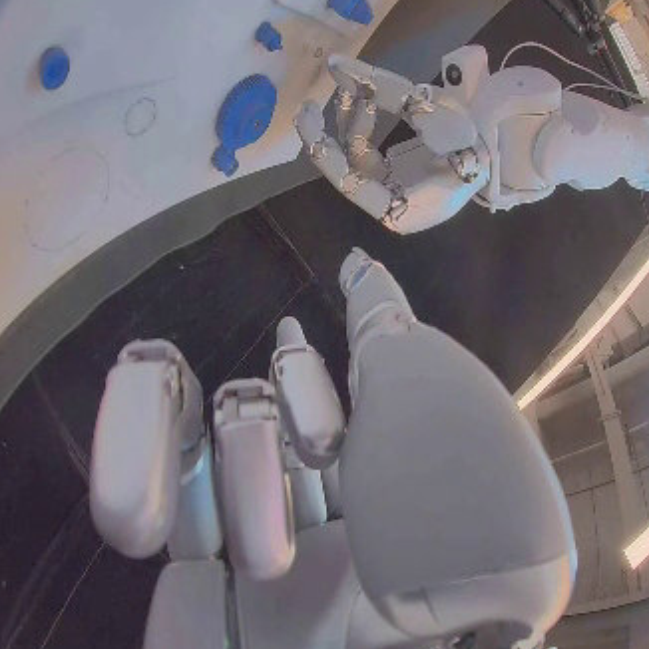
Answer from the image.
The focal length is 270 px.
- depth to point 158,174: 7.7 inches
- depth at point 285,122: 11.7 inches
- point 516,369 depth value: 39.8 inches
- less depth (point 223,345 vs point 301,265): point 223,345
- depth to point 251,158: 11.9 inches
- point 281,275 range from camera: 39.8 inches
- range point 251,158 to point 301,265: 30.6 inches
